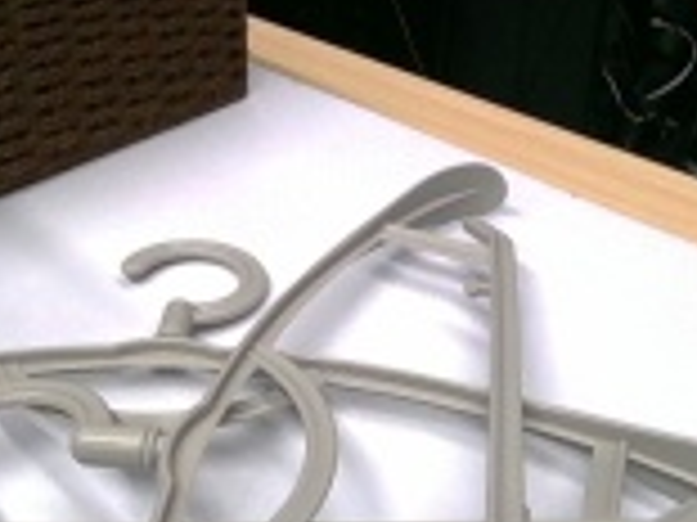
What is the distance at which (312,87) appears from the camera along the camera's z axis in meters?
0.626

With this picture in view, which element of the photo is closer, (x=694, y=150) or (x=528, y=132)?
(x=528, y=132)

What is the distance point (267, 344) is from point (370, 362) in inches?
1.49

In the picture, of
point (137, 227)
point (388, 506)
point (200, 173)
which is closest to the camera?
point (388, 506)

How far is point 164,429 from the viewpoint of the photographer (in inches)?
12.79

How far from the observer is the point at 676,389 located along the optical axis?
0.372 metres

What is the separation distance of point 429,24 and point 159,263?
4.361 ft

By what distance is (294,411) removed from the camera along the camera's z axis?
35.8cm

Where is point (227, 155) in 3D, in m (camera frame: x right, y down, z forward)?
(-0.066, -0.057, 0.523)

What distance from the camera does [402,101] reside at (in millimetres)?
617

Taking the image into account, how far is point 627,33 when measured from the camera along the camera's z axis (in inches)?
66.45

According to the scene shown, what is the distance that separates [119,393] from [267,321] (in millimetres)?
61

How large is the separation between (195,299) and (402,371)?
106 millimetres

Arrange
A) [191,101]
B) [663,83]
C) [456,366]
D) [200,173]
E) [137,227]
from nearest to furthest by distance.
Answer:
[456,366] → [137,227] → [200,173] → [191,101] → [663,83]

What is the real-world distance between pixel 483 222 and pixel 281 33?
31.0 centimetres

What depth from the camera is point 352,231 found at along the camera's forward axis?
46.1 centimetres

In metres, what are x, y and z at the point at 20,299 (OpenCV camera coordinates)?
(-0.140, 0.016, 0.413)

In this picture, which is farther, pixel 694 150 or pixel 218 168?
pixel 694 150

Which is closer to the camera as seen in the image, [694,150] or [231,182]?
[231,182]

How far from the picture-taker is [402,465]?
0.338 metres

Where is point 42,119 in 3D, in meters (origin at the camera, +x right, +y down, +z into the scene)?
(-0.154, -0.071, 0.480)

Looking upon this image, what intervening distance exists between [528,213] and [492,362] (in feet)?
0.477

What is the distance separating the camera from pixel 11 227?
46.0 centimetres
